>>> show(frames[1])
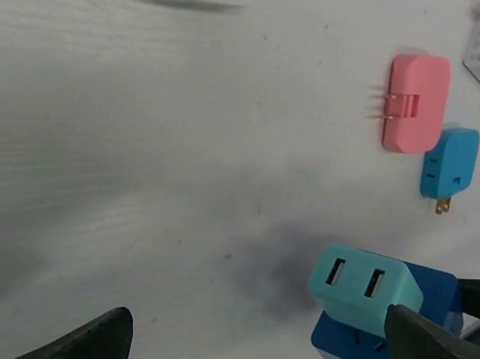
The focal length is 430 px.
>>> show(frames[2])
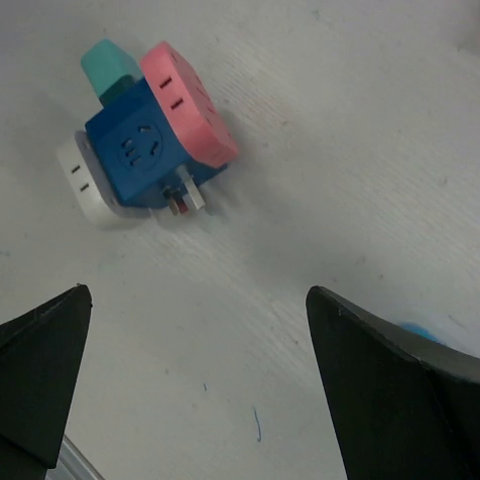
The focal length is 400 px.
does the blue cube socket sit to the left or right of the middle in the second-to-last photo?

Right

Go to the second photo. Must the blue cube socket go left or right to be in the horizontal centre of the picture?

Right

